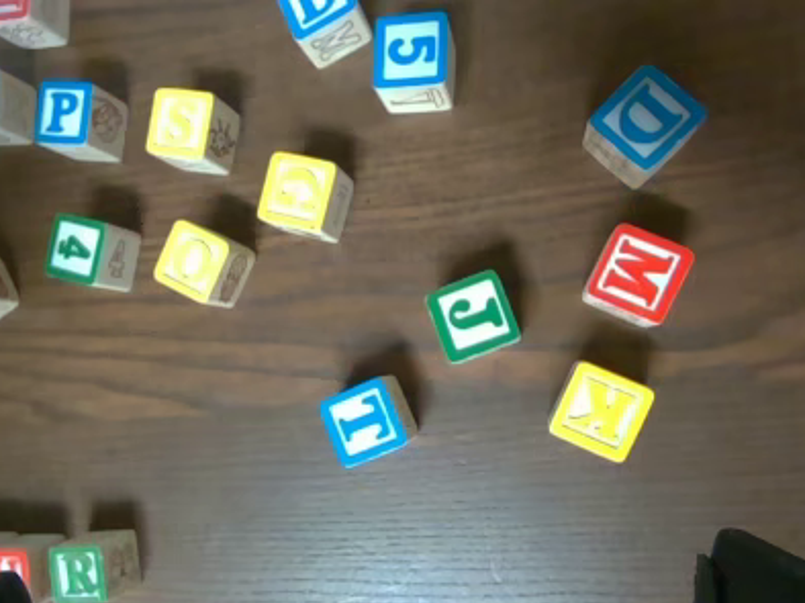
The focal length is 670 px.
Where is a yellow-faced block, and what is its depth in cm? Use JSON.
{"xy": [605, 401], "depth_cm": 25.0}
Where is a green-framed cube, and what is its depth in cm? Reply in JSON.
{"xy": [468, 307], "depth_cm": 26.4}
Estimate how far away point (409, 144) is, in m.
0.299
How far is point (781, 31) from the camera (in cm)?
25.9
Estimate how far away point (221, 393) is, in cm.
32.6
